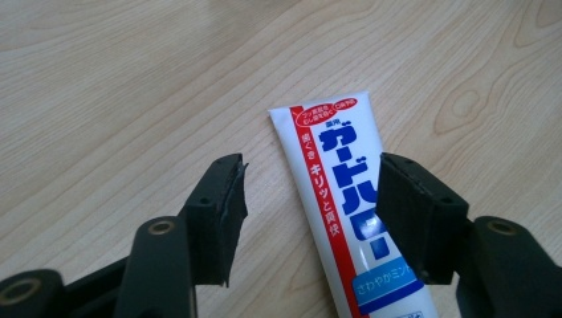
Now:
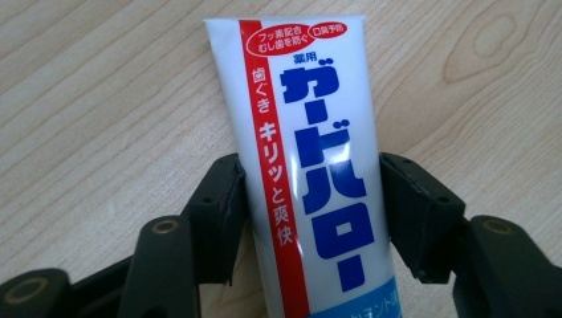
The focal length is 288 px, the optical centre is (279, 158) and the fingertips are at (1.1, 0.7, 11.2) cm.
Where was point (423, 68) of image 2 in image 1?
[419, 125]
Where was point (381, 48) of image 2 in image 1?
[389, 114]
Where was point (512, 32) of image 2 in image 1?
[477, 100]
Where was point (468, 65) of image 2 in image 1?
[450, 122]
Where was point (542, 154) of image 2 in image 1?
[515, 181]
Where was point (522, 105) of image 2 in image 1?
[493, 147]
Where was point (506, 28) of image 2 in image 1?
[473, 98]
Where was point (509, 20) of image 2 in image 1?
[474, 93]
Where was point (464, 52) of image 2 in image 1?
[446, 114]
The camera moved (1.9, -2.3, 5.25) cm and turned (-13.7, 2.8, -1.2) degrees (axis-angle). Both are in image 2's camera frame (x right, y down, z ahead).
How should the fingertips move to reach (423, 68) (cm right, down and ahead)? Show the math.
Same point in image 1: (419, 125)
Lens distortion: small
Without the rotation = (419, 125) rotated by (13.7, -2.8, 1.2) degrees = (411, 56)
Shift in x = 411 - 423 = -12 px
Pixels from centre = 411 - 279 = 132 px
Depth = (focal length * move right - pixels from centre * move ahead) / shift = (288 * 1.9 - 132 * 5.25) / (-12) = (547.2 - 693) / (-12) = -145.8 / (-12) = 12.2 cm
Right of the camera = (x - centre x) * depth / focal length = (423 - 279) * 12.2 / 288 = 6.1 cm
Down from the camera = (y - centre y) * depth / focal length = (68 - 158) * 12.2 / 288 = -3.8 cm
From the fingertips = (right, down, depth) - fingertips = (6.1, -3.8, 12.2) - (1.1, 0.7, 11.2) = (5.0, -4.5, 1.0) cm
Between the fingers? no
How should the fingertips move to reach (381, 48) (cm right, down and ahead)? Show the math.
Same point in image 1: (389, 114)
Lens distortion: small
Without the rotation = (389, 114) rotated by (13.7, -2.8, 1.2) degrees = (382, 43)
Shift in y = 43 - 48 = -5 px, too small to triangulate
Estimated depth ~ 11.8 cm
Right of the camera = (x - centre x) * depth / focal length = (381 - 279) * 11.8 / 288 = 4.2 cm
Down from the camera = (y - centre y) * depth / focal length = (48 - 158) * 11.8 / 288 = -4.5 cm
From the fingertips = (right, down, depth) - fingertips = (4.2, -4.5, 11.8) - (1.1, 0.7, 11.2) = (3.1, -5.2, 0.6) cm
Between the fingers? no
